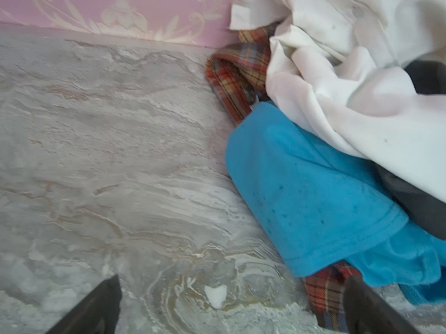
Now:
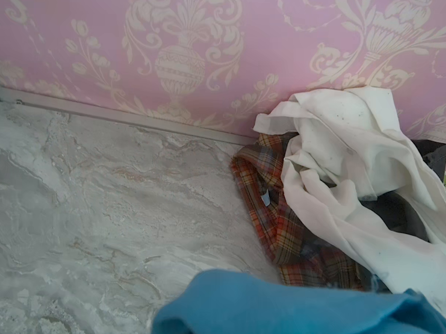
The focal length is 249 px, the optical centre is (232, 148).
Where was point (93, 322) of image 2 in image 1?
[19, 277]
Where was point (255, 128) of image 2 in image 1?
[233, 26]
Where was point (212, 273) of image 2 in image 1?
moved
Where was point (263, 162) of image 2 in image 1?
[247, 58]
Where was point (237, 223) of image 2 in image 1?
[222, 139]
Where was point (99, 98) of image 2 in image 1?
[21, 12]
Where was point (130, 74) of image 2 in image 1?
out of view
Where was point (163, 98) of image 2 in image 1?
out of view
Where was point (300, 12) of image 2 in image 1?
out of view
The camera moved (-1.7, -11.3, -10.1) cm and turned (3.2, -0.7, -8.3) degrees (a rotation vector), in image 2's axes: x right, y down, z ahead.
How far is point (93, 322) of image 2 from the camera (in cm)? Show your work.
In image 1: (19, 277)
Lens distortion: small, but non-square pixels can throw off triangulation
Depth by eye: about 30.1 cm
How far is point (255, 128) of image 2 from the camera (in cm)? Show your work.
In image 1: (233, 26)
Lens distortion: small, but non-square pixels can throw off triangulation
Depth by eye: about 48.3 cm
